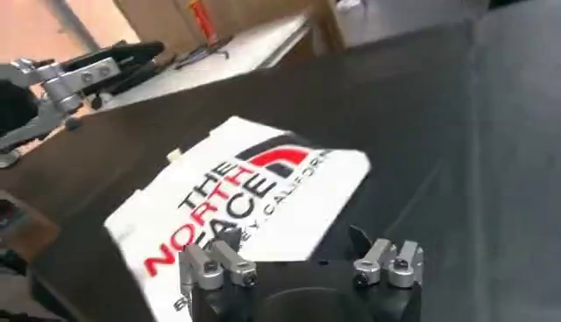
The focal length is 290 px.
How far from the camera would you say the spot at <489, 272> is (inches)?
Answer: 6.9 in
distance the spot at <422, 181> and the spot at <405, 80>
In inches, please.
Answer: 8.2 in
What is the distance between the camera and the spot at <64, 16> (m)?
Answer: 1.670 m
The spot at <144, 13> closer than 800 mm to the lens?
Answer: No
